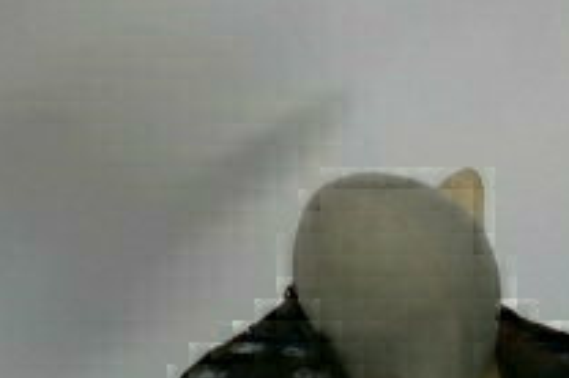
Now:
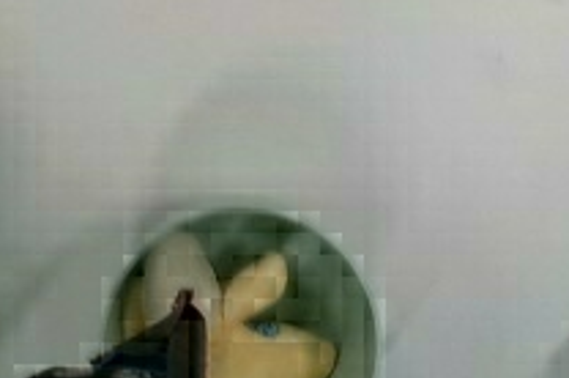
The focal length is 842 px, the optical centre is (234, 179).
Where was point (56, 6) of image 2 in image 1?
out of view
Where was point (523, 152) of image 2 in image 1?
out of view
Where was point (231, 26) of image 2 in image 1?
out of view
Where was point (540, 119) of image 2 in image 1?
out of view
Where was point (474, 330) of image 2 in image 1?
out of view
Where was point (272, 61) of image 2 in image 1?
out of view
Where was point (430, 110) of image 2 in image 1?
out of view
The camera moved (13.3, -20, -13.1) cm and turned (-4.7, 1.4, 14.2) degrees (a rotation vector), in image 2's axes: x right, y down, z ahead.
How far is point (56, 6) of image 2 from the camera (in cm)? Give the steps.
Same point in image 1: out of view, so can't triangulate
Depth by eye ~ 40.6 cm
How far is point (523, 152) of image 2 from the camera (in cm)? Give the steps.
Same point in image 1: out of view, so can't triangulate
Depth by eye ~ 39.7 cm
